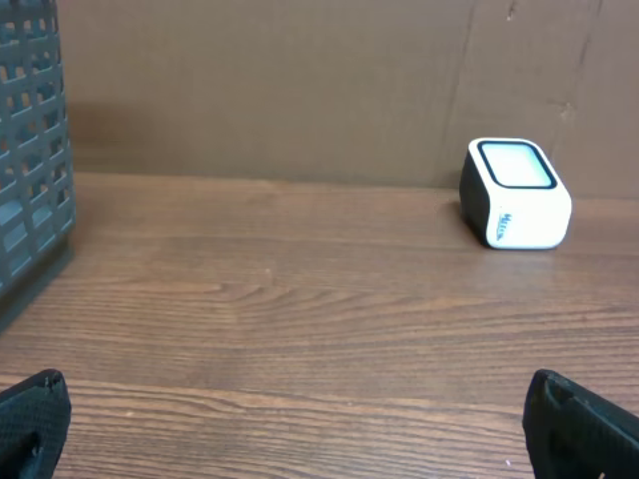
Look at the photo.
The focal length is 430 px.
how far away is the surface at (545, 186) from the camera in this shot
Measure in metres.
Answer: 0.476 metres
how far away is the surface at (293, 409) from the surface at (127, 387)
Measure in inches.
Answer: 4.6 inches
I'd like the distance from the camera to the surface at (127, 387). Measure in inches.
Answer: 11.4 inches
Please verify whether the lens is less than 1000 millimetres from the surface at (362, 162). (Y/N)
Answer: Y
